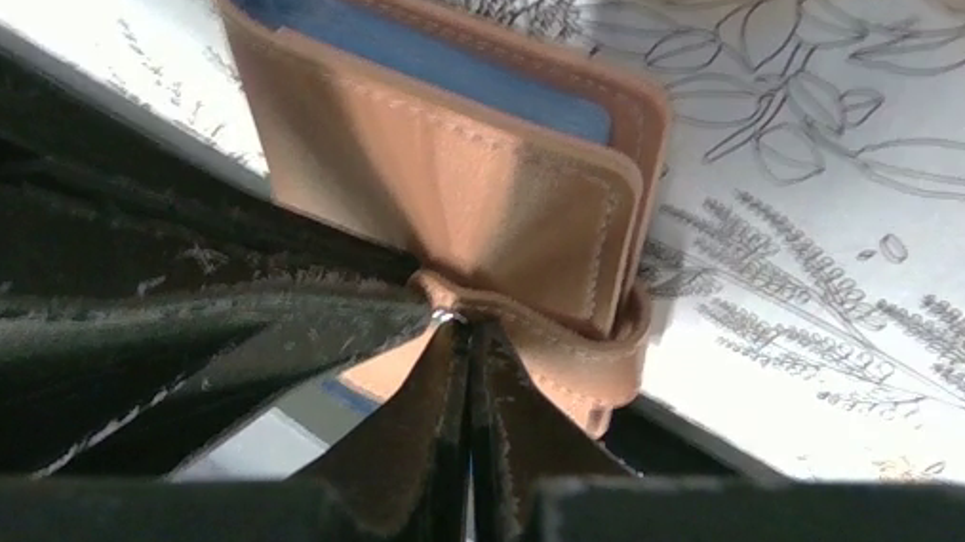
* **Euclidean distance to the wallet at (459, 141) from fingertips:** 0.04 metres
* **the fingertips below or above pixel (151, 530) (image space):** above
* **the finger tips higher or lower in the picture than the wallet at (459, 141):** lower
